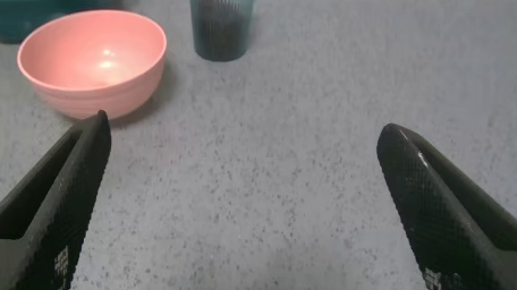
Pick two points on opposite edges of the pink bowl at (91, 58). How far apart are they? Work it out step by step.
Real span ≈ 14.2 cm
Edges: (18, 64), (163, 64)
Span in pixels = 163 − 18 = 145 px
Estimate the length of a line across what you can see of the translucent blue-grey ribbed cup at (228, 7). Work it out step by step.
Real span ≈ 7.3 cm
Edges: (191, 7), (252, 7)
Span in pixels = 252 − 191 = 61 px
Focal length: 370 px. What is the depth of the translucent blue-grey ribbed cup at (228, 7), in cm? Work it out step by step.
Depth = focal length × real span ÷ span in pixels = 370 × 7.3 ÷ 61 = 44.3 cm
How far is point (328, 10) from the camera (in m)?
0.587
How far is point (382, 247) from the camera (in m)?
0.299
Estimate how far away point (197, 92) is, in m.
0.437
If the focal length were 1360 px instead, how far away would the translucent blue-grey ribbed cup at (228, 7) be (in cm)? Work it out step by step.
Depth = focal length × real span ÷ span in pixels = 1360 × 7.3 ÷ 61 = 162.8 cm
